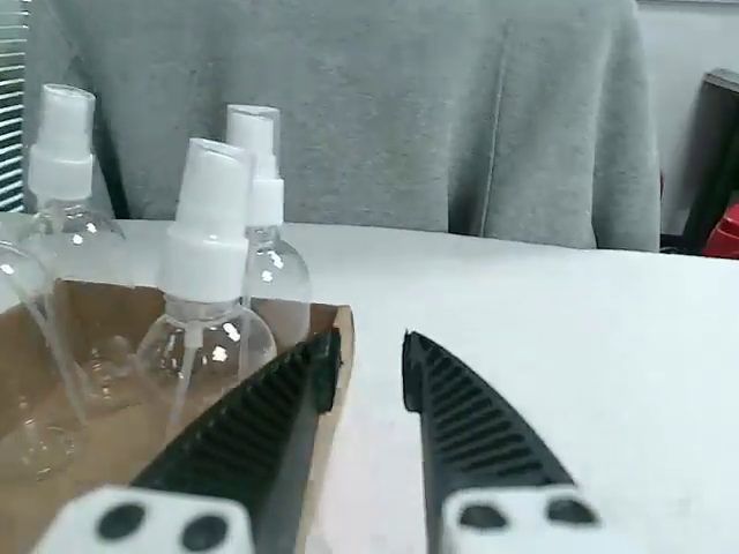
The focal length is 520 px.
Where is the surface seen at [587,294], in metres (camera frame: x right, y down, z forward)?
(0.166, 0.019, 0.389)

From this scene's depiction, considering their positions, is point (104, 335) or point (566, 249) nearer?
point (104, 335)

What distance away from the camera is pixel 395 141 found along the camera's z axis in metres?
0.404

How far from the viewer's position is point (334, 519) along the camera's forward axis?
0.715 ft

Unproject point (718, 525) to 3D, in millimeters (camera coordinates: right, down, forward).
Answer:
(149, 107, 217)

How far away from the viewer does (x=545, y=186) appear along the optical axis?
0.422m

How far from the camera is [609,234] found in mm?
454

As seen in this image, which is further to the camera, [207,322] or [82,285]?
[82,285]

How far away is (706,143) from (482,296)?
1.138 m

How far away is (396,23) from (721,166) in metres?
1.133

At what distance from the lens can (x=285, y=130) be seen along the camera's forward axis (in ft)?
1.346

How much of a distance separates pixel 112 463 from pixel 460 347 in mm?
199

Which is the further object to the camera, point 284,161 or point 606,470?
point 284,161

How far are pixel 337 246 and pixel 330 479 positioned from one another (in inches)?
9.28

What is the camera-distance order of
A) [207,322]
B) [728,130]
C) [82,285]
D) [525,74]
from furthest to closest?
[728,130]
[525,74]
[82,285]
[207,322]

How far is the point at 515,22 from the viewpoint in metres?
0.361

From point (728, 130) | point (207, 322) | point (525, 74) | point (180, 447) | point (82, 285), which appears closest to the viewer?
point (180, 447)

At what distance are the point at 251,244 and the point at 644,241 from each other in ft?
1.262

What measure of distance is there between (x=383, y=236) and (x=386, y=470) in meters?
0.249

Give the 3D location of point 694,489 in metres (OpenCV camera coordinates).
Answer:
(0.148, 0.099, 0.234)

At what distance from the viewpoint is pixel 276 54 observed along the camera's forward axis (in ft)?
1.272

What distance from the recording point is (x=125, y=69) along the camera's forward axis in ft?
1.346

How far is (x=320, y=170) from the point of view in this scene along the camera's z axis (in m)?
0.423
